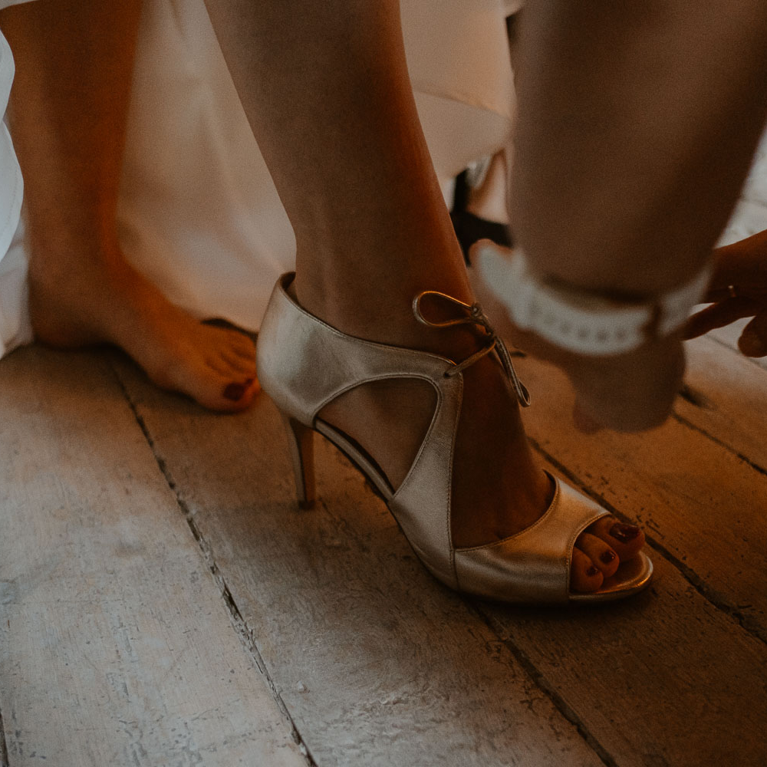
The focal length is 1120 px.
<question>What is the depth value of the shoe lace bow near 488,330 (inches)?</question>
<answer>23.2 inches.</answer>
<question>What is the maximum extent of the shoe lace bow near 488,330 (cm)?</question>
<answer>7.7 centimetres.</answer>
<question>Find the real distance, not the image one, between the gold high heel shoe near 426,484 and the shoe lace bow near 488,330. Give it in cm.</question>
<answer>8.8 centimetres.</answer>
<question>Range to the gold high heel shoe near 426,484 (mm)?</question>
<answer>598 millimetres.</answer>
